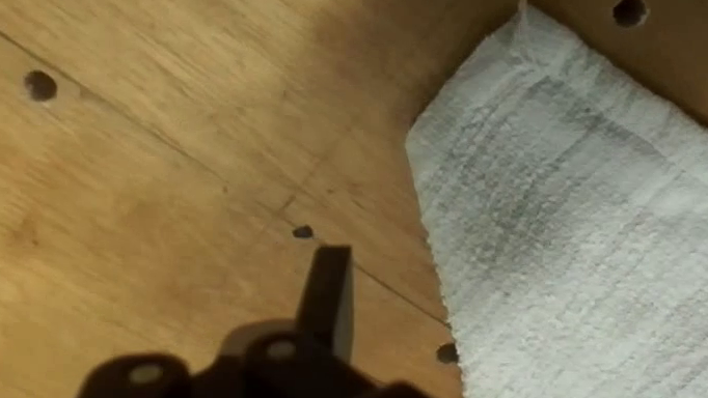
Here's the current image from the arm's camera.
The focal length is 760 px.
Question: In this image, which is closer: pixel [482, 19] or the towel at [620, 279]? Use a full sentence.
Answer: Of the towel at [620, 279] and pixel [482, 19], the one nearer the lens is pixel [482, 19].

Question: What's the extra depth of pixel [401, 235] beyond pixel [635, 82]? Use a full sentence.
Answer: Pixel [401, 235] is farther from the camera than pixel [635, 82] by 3.5 cm.

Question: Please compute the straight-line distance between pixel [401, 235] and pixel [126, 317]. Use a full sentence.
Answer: The 3D distance between pixel [401, 235] and pixel [126, 317] comes to 10.3 cm.

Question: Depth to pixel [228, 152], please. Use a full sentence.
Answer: Pixel [228, 152] is at a depth of 24.2 cm.

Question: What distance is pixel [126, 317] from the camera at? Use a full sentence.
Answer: Pixel [126, 317] lies at roughly 27.6 cm from the camera.

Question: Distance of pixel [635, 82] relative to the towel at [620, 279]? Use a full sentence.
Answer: As the crow flies, the towel at [620, 279] to pixel [635, 82] is 7.0 cm.

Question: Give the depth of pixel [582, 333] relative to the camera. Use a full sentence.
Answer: In this image, the depth of pixel [582, 333] is roughly 25.9 cm.

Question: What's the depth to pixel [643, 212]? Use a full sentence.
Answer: Pixel [643, 212] sits 23.8 cm from the camera.

